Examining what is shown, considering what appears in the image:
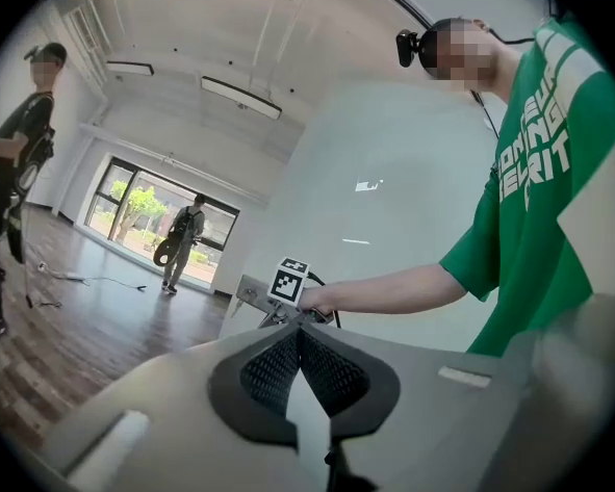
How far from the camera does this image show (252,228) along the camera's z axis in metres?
2.976

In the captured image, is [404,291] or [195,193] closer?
[404,291]

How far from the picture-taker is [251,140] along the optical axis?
2.717 m

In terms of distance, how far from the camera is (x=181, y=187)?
2610 millimetres

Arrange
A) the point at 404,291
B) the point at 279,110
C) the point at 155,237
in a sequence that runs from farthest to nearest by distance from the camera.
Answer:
1. the point at 155,237
2. the point at 279,110
3. the point at 404,291

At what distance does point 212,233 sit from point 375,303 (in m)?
3.336

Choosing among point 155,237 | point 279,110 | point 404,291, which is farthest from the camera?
point 155,237

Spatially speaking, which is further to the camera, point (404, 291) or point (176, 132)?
point (176, 132)

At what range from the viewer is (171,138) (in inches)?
82.72

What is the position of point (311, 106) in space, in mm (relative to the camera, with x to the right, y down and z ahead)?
(86, -2246, 2046)

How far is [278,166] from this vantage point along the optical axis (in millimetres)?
3045

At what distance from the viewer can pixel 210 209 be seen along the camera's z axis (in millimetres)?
2874

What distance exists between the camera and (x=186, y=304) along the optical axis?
6.022 feet

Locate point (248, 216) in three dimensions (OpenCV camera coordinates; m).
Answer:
(-1.171, -0.581, 2.961)

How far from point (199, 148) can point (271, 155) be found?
1452 mm

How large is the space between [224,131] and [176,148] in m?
0.999

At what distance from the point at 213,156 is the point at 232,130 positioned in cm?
65.7

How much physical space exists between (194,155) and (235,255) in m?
2.125

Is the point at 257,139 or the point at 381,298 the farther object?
the point at 257,139

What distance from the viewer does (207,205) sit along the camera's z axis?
9.338 ft

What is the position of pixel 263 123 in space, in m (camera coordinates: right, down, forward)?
(-0.838, -2.426, 2.569)

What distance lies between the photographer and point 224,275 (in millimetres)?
2753

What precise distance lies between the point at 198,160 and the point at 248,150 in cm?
100.2
